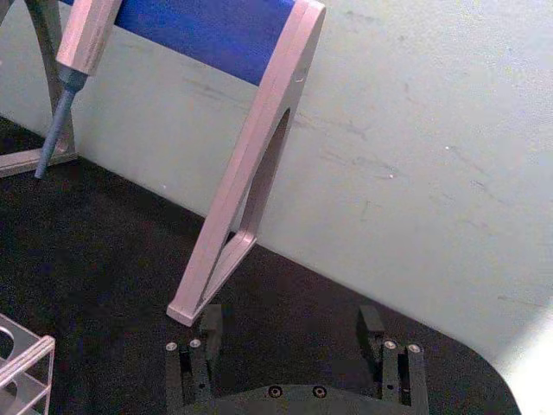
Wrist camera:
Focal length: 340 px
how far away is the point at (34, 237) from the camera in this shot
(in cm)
Approximately 33.0cm.
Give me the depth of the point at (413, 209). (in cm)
Approximately 38.9cm.
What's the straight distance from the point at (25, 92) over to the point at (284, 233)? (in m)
Approximately 0.427m.
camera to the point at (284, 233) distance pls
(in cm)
Approximately 44.4cm.
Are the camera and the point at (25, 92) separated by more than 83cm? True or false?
False.
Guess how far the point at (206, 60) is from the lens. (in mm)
Approximately 270mm.
